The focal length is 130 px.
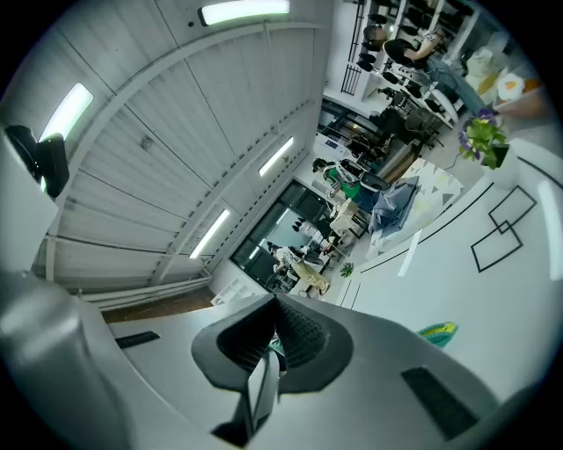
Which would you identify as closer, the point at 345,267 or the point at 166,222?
the point at 345,267

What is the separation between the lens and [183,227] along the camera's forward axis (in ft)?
6.95

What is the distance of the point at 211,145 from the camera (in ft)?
5.38

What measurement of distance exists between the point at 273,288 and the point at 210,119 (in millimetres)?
4083

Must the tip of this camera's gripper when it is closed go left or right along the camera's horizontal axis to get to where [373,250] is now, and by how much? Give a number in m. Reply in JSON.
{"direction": "right", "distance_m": 0.647}

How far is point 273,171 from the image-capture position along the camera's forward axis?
3.69 m

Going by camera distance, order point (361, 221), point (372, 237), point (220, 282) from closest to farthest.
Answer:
point (372, 237), point (361, 221), point (220, 282)

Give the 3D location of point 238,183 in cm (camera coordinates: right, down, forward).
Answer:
(-87.9, -100.1, 278.3)

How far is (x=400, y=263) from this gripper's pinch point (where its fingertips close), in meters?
0.46

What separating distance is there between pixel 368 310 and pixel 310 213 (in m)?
3.77

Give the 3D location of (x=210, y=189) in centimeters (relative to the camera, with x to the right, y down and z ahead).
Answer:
(-122.8, -70.8, 219.9)

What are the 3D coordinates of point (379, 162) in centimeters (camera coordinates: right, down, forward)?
(366.2, -241.0, 383.6)

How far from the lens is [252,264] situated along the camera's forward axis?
386.8 centimetres

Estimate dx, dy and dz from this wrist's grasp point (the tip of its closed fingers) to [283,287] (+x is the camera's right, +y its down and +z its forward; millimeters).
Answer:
(157, 1697, 3600)

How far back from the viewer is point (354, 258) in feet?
7.76

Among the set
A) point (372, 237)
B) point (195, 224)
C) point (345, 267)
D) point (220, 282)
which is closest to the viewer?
point (345, 267)

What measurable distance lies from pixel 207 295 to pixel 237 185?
3113 mm

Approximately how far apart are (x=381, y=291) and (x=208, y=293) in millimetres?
4287

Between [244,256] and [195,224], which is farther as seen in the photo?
[244,256]

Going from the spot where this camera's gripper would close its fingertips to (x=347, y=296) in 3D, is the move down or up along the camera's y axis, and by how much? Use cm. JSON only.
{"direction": "down", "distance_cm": 23.8}

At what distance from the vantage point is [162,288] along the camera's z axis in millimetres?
1908

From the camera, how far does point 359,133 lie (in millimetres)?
4324

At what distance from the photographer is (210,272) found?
3.75 metres

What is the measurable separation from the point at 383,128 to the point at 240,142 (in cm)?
401.2

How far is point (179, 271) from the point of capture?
8.885ft

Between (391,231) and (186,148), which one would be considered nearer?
(391,231)

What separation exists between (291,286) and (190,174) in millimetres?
3630
